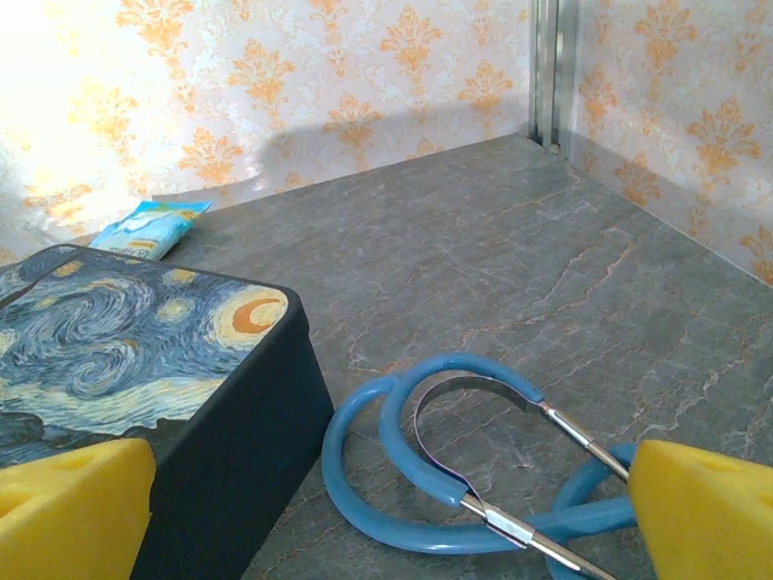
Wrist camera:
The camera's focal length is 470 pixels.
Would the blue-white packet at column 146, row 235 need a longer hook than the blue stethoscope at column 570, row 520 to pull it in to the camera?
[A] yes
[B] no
A
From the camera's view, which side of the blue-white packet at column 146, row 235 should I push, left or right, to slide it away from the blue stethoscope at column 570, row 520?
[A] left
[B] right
B
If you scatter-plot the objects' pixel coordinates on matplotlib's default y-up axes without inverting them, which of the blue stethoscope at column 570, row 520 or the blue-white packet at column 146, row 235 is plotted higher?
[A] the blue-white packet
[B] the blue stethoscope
B
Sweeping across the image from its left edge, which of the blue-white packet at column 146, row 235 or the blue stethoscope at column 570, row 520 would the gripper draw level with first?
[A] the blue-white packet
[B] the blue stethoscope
A
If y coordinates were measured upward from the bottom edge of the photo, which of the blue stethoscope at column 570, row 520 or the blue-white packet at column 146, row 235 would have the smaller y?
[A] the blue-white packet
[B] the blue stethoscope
B
